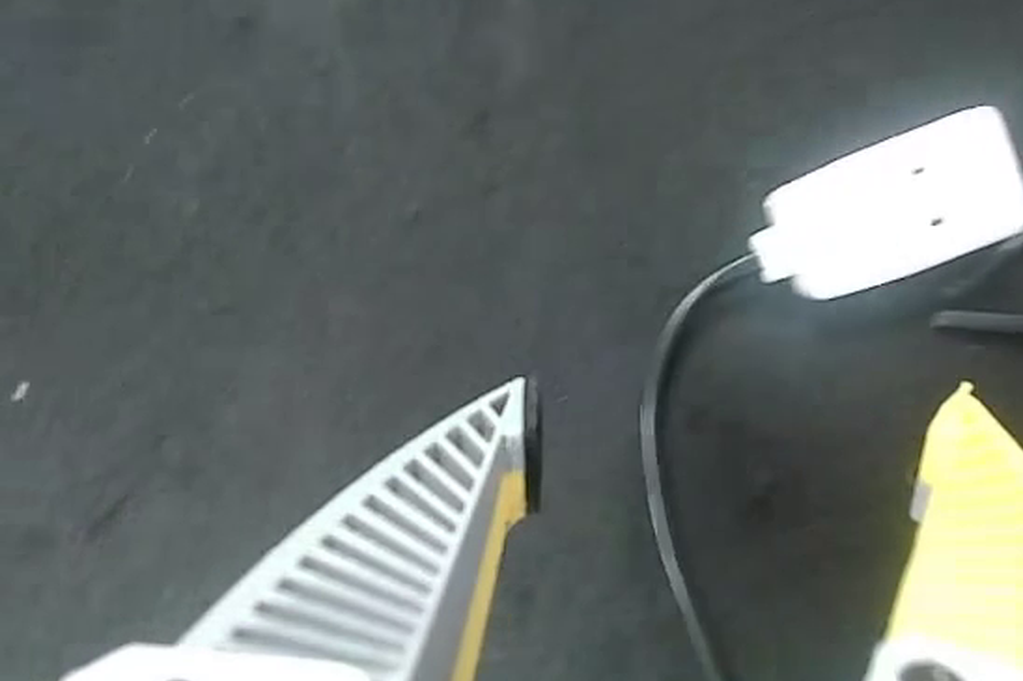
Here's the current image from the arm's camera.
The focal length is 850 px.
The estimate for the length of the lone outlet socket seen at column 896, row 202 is 5.9 cm.
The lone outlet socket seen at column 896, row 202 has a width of 2.9 cm.
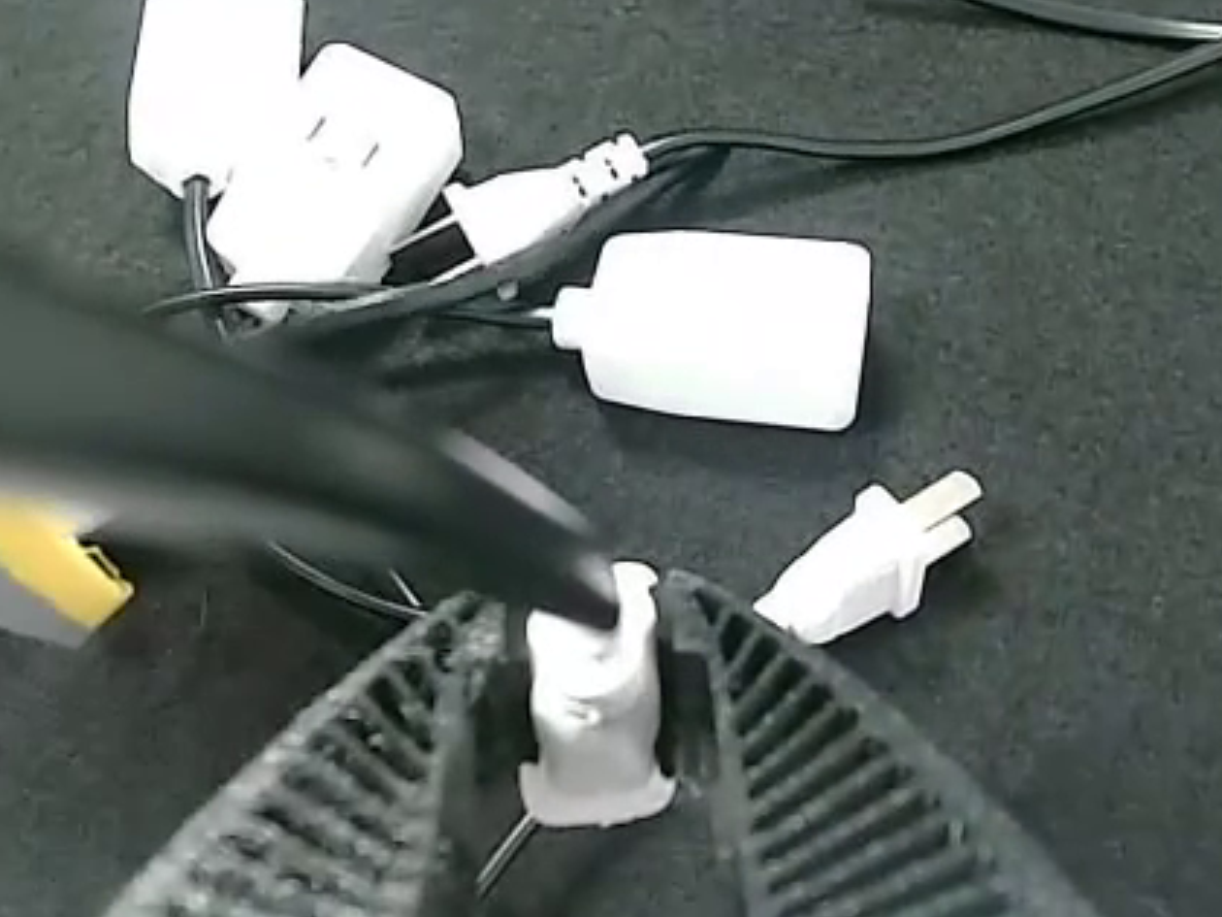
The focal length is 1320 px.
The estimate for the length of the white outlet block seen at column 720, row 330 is 5.6 cm.
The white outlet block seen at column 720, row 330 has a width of 3.2 cm.
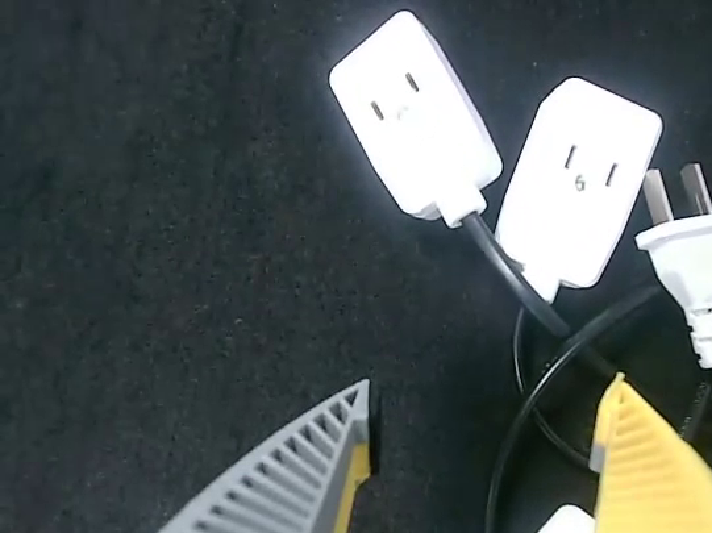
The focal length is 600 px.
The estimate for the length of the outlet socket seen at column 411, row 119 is 5.4 cm.
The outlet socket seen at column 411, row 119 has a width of 3.1 cm.
